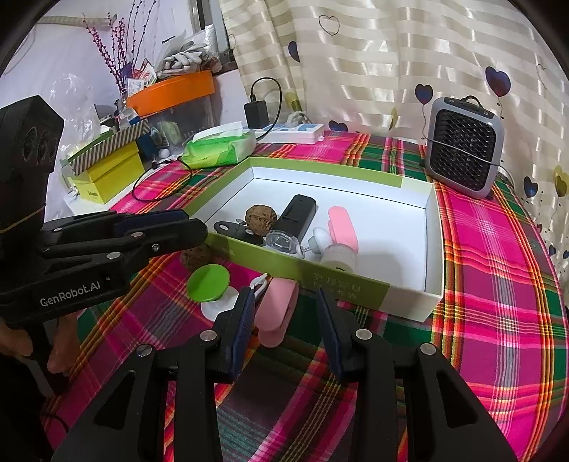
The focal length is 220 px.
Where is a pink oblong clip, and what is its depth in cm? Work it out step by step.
Location: (342, 231)
Edges: (330, 234), (353, 226)
Size in the image = sqrt((353 - 330)**2 + (234 - 226)**2) = 24 px
Actual size ~ 2.1 cm
Depth = focal length * actual size / size in the image = 220 * 2.1 / 24 = 19.2 cm
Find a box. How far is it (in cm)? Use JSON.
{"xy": [394, 210], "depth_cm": 22.0}
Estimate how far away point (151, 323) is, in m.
0.154
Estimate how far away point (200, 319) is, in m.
0.155
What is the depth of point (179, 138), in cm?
50.8
